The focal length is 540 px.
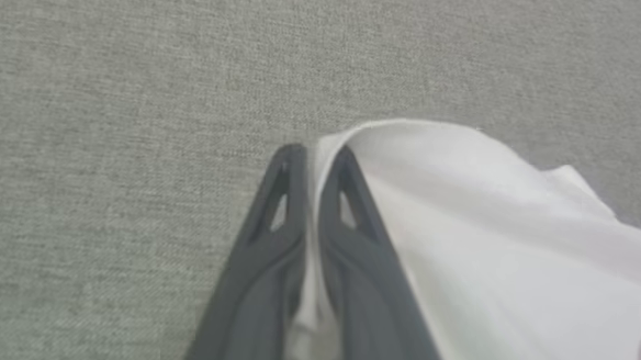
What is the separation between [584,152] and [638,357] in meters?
0.08

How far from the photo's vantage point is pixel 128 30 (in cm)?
18.2

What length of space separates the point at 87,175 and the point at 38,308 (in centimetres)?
3.8

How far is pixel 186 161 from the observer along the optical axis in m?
0.16

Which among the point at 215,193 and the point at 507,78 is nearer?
the point at 215,193

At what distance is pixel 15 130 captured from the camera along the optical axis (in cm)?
15.4

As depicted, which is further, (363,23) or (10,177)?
(363,23)

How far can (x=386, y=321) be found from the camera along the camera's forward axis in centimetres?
7.1

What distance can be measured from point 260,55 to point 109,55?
1.99 inches

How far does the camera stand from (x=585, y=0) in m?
0.27

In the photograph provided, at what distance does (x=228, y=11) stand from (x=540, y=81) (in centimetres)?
13.2

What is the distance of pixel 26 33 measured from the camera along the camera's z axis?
17.1 centimetres

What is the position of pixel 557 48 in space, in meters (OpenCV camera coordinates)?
(0.108, -0.060, 0.237)

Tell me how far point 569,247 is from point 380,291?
4.56 inches

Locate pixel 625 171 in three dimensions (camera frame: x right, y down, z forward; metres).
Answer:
(0.119, -0.003, 0.207)

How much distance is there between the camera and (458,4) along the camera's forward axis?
0.779 feet

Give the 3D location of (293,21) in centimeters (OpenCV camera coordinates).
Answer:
(-1.1, -6.2, 20.3)

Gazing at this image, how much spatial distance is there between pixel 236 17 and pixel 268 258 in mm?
143

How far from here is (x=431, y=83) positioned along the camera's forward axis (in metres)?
0.20

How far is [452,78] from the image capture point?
208 mm
